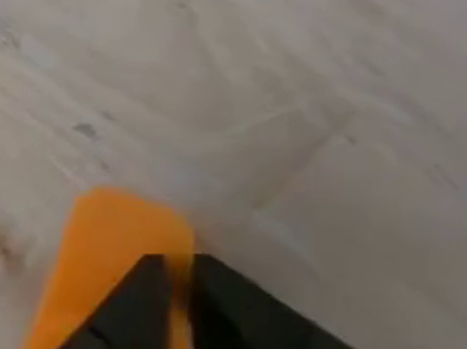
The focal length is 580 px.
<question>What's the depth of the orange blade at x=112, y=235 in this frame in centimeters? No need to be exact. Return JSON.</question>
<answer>{"answer_cm": 11}</answer>
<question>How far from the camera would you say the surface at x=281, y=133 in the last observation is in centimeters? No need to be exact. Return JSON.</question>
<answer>{"answer_cm": 10}</answer>
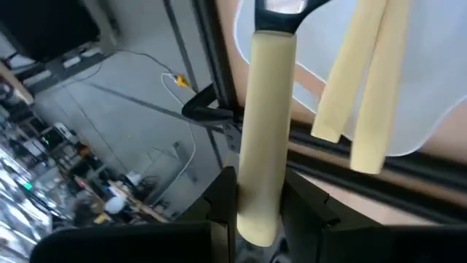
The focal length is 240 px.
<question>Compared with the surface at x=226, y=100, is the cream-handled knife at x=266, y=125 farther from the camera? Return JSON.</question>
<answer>{"answer": false}</answer>
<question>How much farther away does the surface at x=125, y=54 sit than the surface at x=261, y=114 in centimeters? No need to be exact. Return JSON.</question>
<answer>{"answer_cm": 197}</answer>
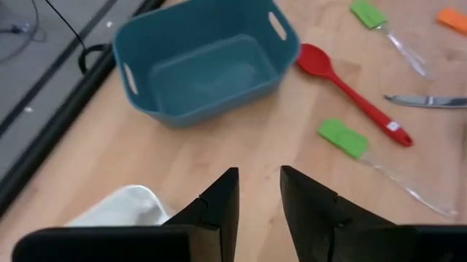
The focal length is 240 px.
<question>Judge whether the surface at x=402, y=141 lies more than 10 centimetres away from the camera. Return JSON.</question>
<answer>{"answer": true}</answer>
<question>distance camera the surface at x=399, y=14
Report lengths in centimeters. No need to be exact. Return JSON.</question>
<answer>{"answer_cm": 38}</answer>
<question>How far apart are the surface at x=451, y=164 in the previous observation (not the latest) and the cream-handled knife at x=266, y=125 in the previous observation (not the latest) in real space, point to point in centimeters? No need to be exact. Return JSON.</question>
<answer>{"answer_cm": 21}</answer>
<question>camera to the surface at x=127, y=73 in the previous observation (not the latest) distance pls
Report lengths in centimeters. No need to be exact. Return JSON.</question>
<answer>{"answer_cm": 227}</answer>
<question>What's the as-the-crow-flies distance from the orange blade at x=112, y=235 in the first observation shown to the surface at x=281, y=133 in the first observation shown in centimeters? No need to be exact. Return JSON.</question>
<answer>{"answer_cm": 4}</answer>
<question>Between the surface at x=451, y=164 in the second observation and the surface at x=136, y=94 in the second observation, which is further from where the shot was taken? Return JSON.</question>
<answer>{"answer": "surface at x=136, y=94 in the second observation"}</answer>
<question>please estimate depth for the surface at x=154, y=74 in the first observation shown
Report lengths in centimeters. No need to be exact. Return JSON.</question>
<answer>{"answer_cm": 10}</answer>
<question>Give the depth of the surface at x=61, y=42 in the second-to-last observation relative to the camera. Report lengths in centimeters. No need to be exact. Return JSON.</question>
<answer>{"answer_cm": 173}</answer>
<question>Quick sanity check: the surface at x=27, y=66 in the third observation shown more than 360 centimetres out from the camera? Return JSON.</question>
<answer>{"answer": false}</answer>
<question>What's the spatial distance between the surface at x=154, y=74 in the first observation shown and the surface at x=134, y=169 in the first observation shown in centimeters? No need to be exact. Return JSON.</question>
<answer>{"answer_cm": 2}</answer>
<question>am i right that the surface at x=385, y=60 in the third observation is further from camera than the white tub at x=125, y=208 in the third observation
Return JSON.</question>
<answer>{"answer": true}</answer>
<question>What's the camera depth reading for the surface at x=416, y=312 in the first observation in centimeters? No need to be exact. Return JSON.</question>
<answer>{"answer_cm": 10}</answer>
